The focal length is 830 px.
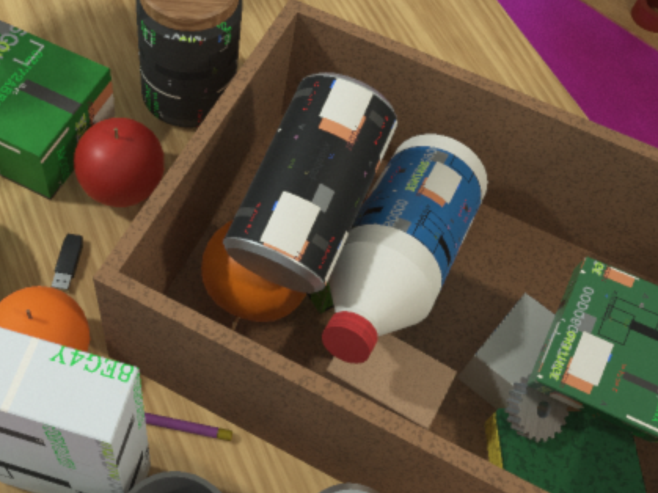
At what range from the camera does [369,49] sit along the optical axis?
1.932 feet

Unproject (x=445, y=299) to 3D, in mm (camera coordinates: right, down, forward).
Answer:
(84, 38, 626)

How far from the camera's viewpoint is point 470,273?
25.20 inches

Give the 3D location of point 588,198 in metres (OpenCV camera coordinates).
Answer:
(0.184, -0.035, 0.620)

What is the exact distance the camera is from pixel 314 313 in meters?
0.604

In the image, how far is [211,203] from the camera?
0.601 metres

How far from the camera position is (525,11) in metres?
2.156

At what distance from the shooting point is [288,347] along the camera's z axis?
58.8cm

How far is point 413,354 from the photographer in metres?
0.555

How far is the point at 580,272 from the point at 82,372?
304 mm

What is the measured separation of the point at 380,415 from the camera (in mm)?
452

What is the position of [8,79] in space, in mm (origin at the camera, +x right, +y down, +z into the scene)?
(-239, -125, 596)

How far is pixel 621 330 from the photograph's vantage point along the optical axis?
515mm
